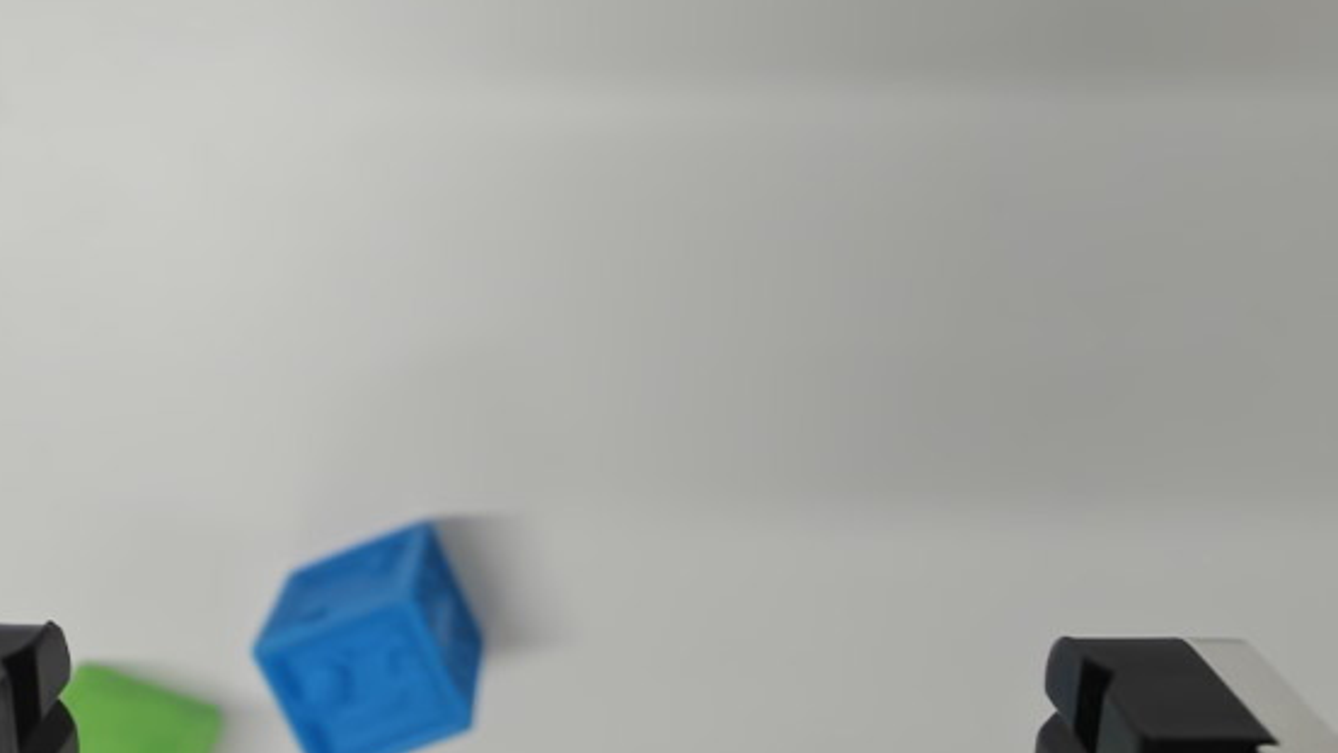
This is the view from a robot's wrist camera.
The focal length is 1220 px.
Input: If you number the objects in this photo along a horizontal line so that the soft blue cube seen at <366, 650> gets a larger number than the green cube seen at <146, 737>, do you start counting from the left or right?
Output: Left.
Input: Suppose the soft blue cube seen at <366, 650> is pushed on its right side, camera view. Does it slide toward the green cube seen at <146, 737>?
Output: Yes.
